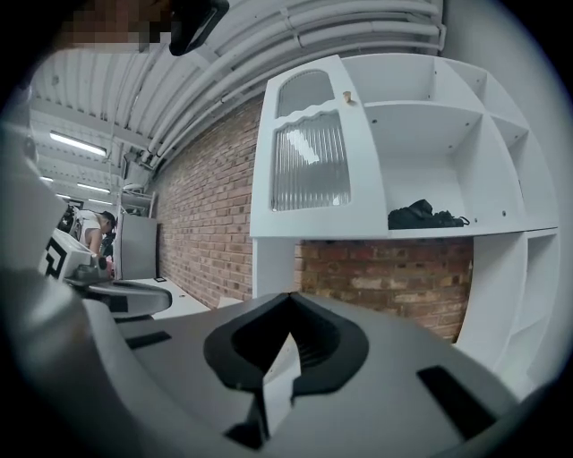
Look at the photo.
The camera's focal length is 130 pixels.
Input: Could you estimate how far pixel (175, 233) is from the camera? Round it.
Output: roughly 123 centimetres
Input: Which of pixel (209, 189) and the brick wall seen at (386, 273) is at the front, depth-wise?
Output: the brick wall seen at (386, 273)
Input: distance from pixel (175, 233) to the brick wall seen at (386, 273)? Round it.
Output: roughly 182 centimetres
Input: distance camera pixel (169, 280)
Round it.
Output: roughly 122 centimetres
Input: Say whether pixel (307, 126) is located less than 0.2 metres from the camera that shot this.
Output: nope
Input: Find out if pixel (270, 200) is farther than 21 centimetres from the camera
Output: yep
